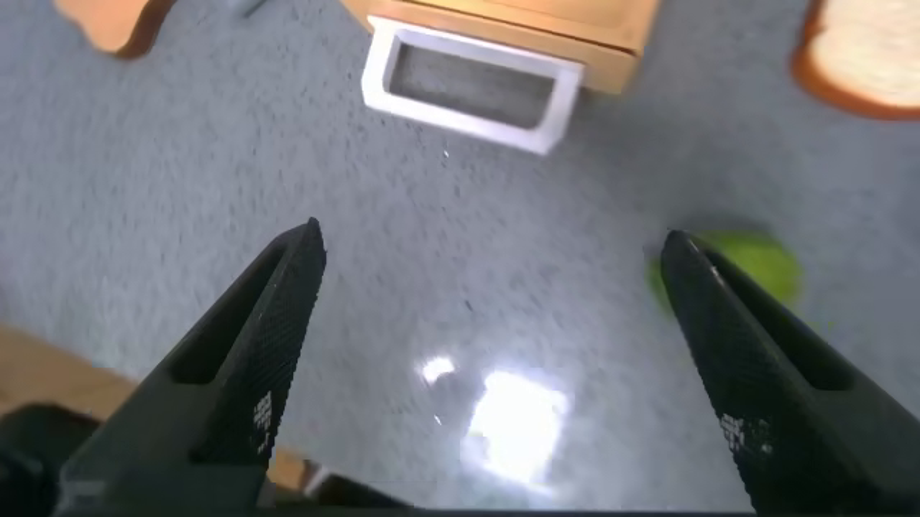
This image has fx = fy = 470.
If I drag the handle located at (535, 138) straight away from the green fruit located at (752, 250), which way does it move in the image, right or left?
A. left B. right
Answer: A.
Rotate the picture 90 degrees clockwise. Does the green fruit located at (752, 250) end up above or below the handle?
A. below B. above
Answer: A.
